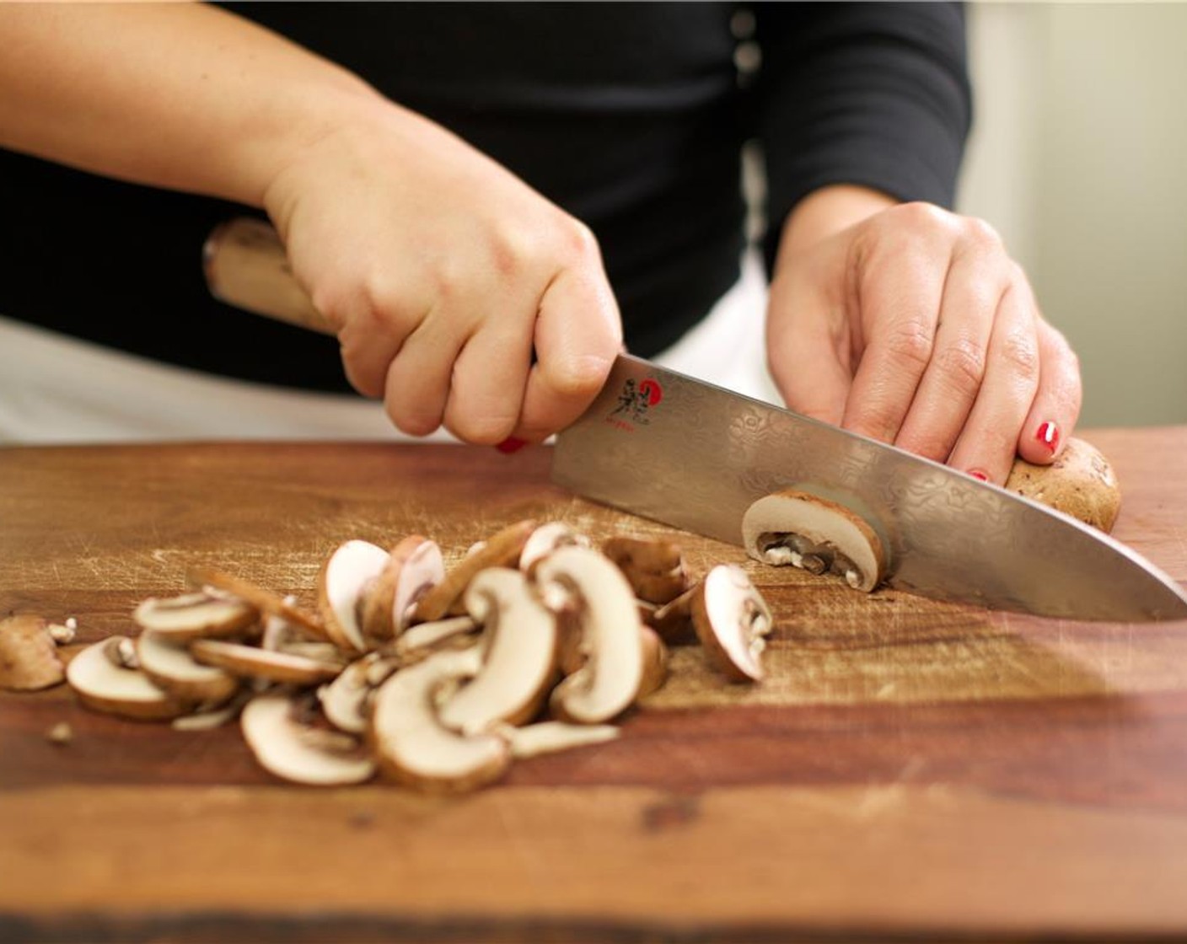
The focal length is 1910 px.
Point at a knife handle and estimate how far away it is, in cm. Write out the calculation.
Location: (256, 275)
Endpoints: (212, 232), (331, 334)
Span in the image = √((331 - 212)² + (334 - 232)²) = 157 px
Real span ≈ 5.0 cm
Depth = focal length × real span / span in the image = 1910 × 5.0 / 157 = 60.8 cm
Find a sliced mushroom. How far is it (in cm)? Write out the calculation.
Location: (596, 635)
Endpoints: (585, 548), (607, 720)
Span in the image = √((607 - 585)² + (720 - 548)²) = 173 px
Real span ≈ 4.2 cm
Depth = focal length × real span / span in the image = 1910 × 4.2 / 173 = 46.4 cm
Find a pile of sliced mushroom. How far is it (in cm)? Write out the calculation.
Location: (427, 654)
Endpoints: (76, 688), (770, 616)
Span in the image = √((770 - 76)² + (688 - 616)²) = 698 px
Real span ≈ 17.2 cm
Depth = focal length × real span / span in the image = 1910 × 17.2 / 698 = 47.1 cm
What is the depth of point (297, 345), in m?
0.67
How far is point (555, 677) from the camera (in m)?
0.47
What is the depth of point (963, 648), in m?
0.50
